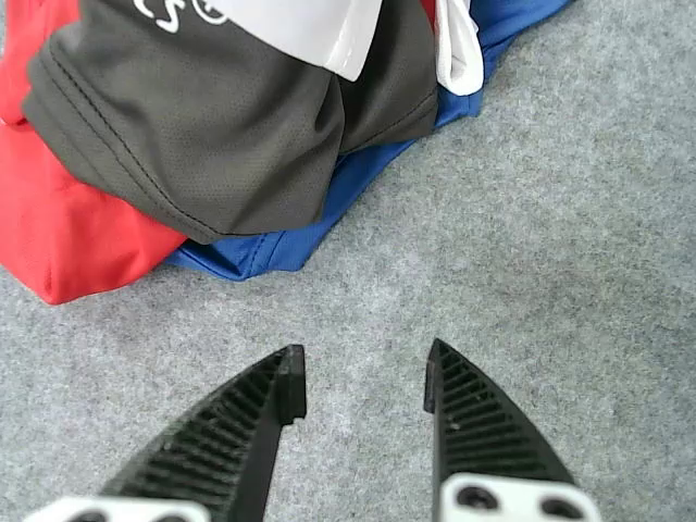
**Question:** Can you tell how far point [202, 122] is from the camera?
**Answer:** About 15.7 cm.

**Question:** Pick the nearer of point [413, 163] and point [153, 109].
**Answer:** Point [153, 109].

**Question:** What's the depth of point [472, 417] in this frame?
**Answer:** About 9.4 cm.

